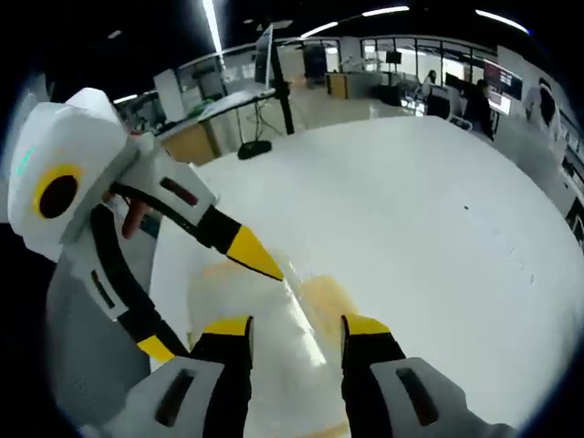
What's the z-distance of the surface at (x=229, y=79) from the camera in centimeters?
The surface at (x=229, y=79) sits about 391 centimeters away.

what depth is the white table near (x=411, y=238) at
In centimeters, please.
It's roughly 25 centimeters from the lens.

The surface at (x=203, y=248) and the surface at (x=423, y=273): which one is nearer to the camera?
The surface at (x=423, y=273), it seems.

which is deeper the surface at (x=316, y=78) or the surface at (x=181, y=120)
the surface at (x=316, y=78)

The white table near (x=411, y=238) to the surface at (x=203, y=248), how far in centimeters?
Around 33 centimeters.

